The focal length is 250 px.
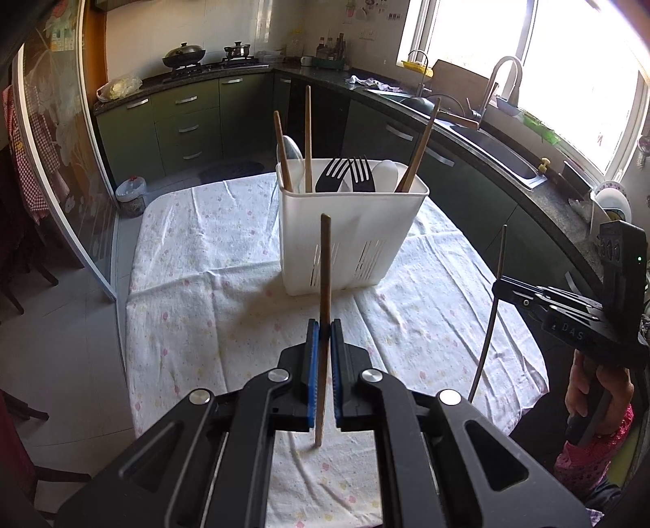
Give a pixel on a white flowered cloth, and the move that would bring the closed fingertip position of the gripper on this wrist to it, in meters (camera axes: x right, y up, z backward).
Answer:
(211, 293), offset (-0.143, 0.000, -0.169)

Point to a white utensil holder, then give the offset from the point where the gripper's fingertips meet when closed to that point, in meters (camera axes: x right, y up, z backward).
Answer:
(352,236), offset (0.029, 0.064, -0.114)

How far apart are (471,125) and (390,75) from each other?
2.780 feet

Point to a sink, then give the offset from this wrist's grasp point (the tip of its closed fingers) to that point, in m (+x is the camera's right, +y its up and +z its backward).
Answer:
(496, 150), offset (0.754, 0.536, -0.679)

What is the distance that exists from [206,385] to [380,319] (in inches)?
8.75

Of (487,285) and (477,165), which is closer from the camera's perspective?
(487,285)

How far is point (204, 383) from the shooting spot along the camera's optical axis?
227 millimetres

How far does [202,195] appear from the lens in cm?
42.2

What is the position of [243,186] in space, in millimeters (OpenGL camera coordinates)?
(-155, 155, -452)

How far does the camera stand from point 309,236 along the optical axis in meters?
0.232

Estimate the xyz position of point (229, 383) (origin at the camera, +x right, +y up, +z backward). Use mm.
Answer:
(-100, -125, -233)

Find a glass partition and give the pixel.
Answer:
(53,163)

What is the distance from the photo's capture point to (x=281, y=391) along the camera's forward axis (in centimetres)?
7.3

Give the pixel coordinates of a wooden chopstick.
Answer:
(324, 280)

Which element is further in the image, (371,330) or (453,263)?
(453,263)

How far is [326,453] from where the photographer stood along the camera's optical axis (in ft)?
0.655

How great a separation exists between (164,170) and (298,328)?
1.802 m

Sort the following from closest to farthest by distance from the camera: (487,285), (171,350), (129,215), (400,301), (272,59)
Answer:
(171,350)
(400,301)
(487,285)
(129,215)
(272,59)

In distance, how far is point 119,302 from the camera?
95.2 cm

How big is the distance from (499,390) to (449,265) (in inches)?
8.76

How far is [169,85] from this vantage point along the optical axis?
3.354 feet

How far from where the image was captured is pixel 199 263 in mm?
325
